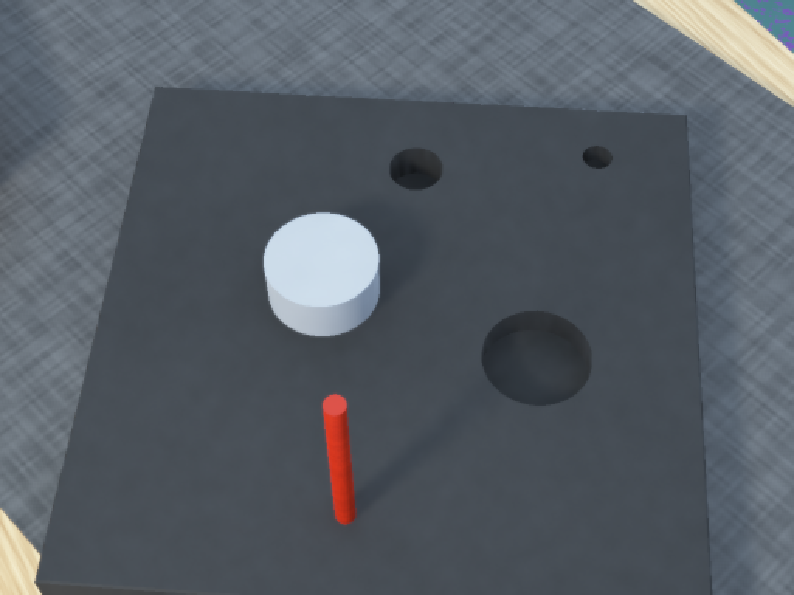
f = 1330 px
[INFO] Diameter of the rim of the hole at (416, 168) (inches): 0.5
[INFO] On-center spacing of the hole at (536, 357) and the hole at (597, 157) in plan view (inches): 2.5
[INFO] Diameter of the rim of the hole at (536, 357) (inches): 1.0
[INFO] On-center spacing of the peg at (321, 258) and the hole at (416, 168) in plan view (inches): 1.7
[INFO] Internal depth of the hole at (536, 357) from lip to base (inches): 0.3
